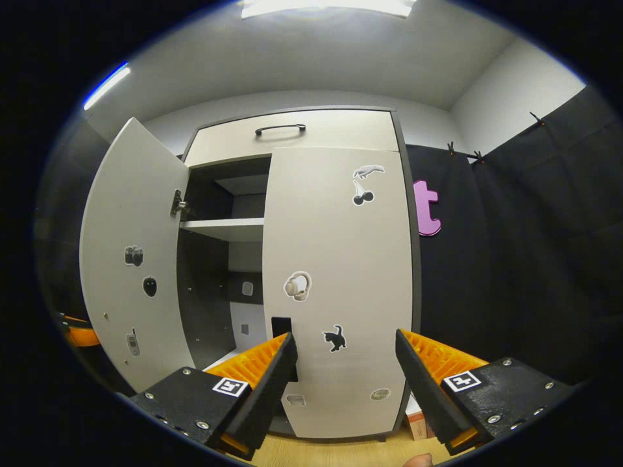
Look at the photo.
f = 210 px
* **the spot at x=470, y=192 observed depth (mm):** 816
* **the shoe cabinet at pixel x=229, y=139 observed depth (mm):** 456
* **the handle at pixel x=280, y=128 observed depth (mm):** 441
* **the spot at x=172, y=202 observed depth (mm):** 411
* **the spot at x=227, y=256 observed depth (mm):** 676
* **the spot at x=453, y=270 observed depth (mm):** 727
